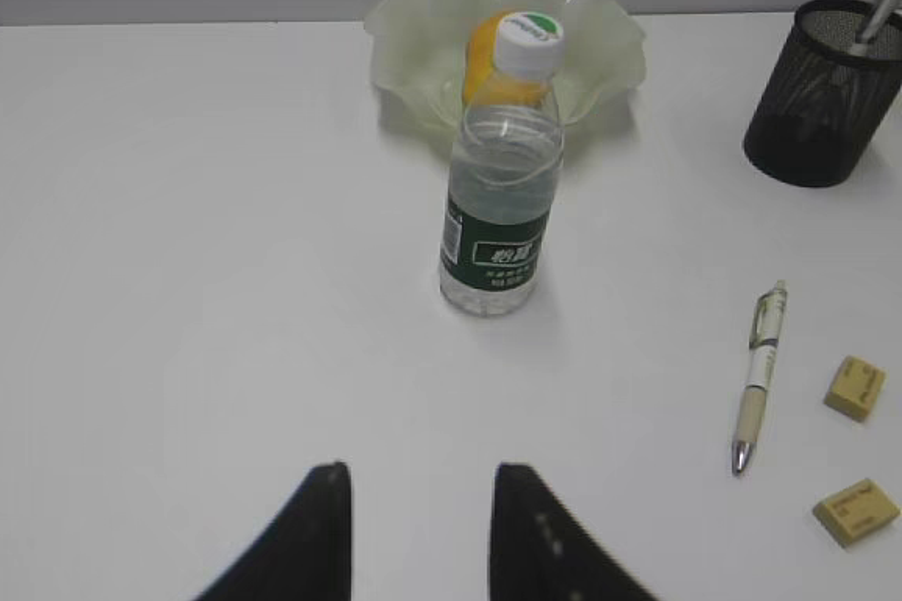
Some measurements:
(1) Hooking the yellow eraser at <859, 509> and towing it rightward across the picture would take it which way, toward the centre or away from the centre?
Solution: Away from the centre
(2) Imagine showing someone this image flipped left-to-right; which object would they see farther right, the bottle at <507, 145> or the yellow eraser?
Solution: The bottle
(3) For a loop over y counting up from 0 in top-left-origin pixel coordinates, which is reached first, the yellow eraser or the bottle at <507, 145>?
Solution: The bottle
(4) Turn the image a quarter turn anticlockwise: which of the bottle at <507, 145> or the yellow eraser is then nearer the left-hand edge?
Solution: The bottle
